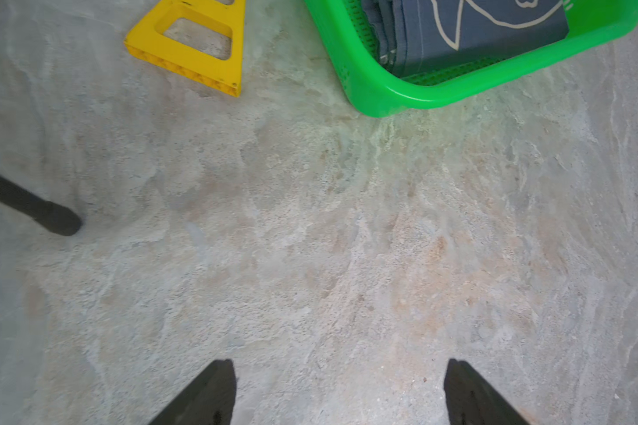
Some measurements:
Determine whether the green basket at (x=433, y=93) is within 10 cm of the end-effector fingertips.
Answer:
no
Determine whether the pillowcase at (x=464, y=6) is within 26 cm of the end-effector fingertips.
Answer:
no
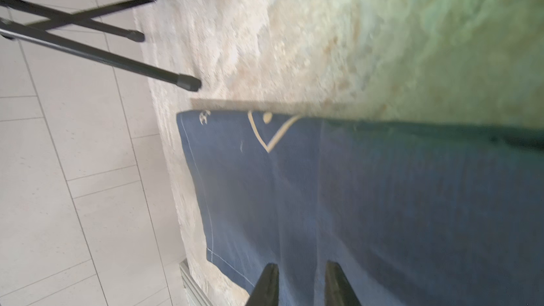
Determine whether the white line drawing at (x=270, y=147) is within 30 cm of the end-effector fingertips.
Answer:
yes
